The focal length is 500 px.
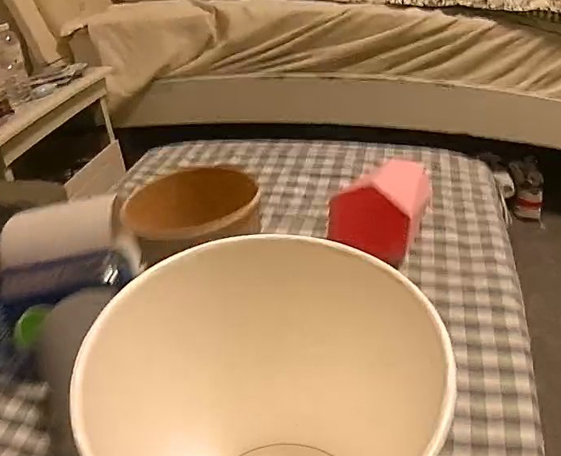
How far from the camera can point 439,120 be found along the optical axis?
1201 millimetres

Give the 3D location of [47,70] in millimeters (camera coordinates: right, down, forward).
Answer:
(-652, -479, 1273)

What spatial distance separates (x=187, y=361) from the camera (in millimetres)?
108

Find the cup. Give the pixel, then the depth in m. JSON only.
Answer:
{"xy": [266, 401], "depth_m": 0.125}

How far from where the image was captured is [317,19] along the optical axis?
3.915ft

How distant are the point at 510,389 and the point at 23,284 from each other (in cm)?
30.8

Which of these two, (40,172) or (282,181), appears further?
(40,172)

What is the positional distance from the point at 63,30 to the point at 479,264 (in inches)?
57.06

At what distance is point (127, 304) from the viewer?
0.312 ft

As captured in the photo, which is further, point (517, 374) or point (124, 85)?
point (124, 85)

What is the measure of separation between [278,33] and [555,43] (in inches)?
27.51

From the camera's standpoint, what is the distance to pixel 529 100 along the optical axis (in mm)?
1106

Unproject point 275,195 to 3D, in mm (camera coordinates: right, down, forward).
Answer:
(-4, -31, 472)

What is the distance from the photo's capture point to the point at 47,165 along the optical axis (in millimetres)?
1214

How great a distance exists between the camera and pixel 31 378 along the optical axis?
0.301 meters

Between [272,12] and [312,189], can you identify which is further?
[272,12]

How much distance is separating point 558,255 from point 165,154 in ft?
3.478

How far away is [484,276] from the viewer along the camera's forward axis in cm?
35.2

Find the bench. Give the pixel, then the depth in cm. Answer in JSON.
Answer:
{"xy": [484, 353], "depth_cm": 29.1}
